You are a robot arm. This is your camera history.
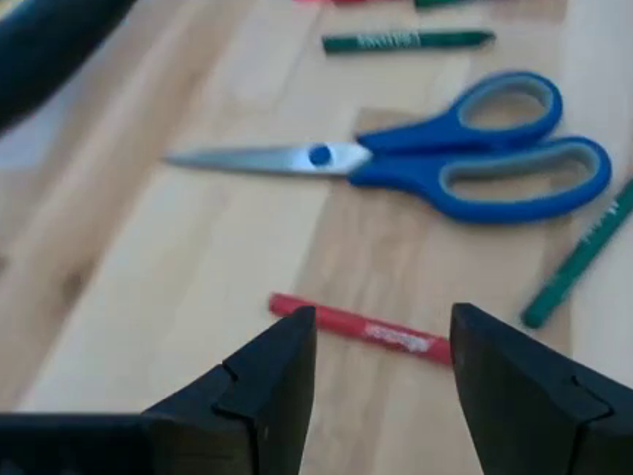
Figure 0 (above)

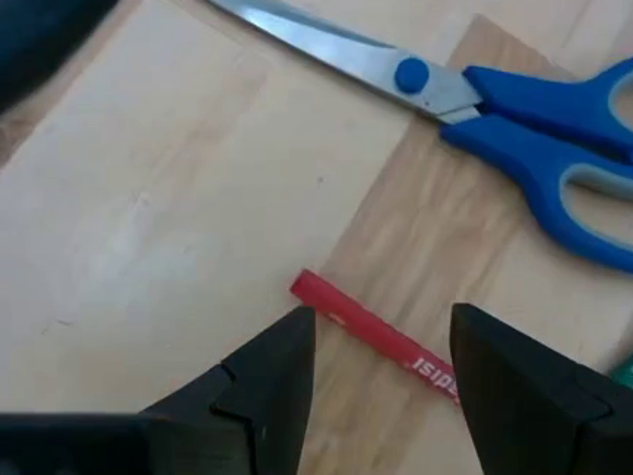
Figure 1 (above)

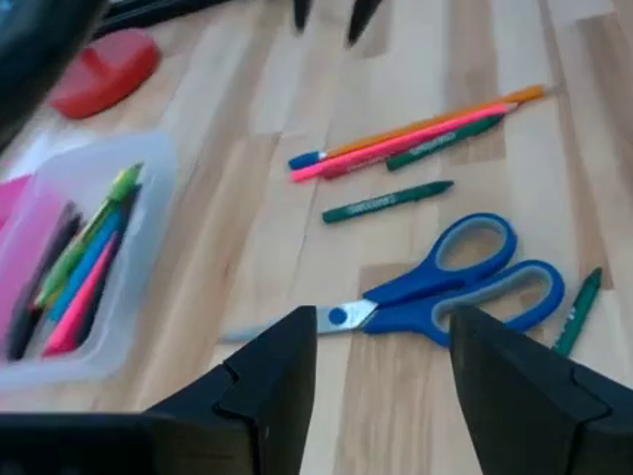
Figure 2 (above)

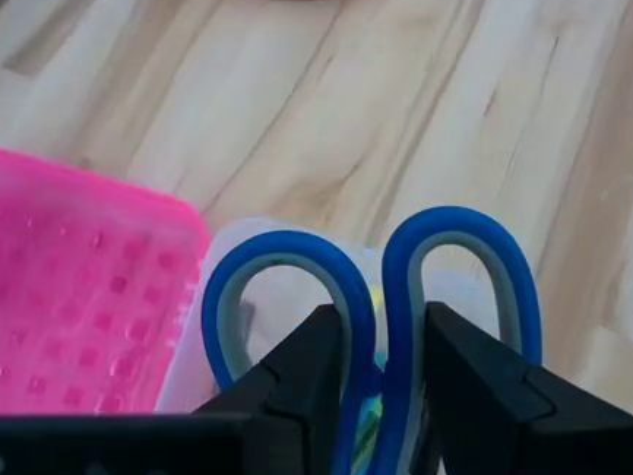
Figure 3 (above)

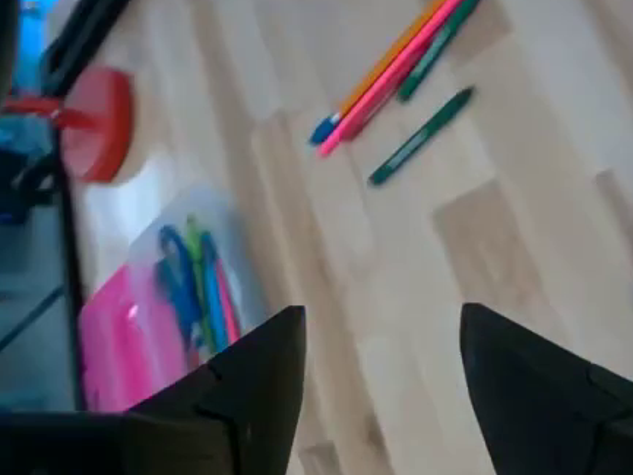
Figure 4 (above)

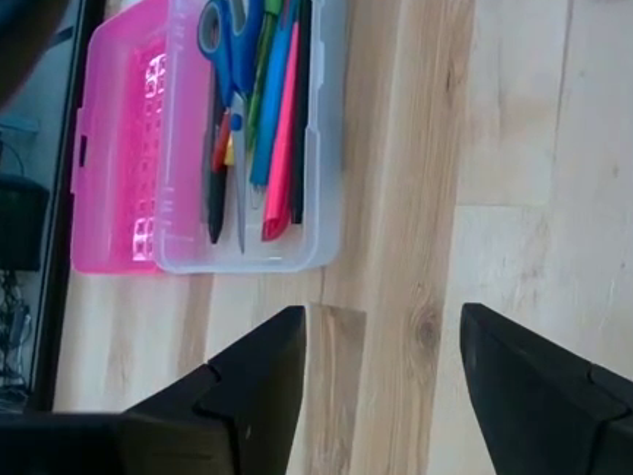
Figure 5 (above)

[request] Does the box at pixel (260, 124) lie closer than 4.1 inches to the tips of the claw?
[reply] No.
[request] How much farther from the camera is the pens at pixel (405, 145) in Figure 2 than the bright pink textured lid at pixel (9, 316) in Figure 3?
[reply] 4.8 inches.
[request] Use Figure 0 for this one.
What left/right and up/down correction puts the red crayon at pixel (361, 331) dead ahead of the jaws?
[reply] 0.1 inches left, 1.2 inches down.
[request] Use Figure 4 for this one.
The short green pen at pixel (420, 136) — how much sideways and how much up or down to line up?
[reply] 1.5 inches right, 0.7 inches up.
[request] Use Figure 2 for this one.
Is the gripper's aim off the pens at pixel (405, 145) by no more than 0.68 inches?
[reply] No.
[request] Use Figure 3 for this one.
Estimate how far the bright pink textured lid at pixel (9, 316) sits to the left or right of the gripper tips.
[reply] 6.3 inches left.
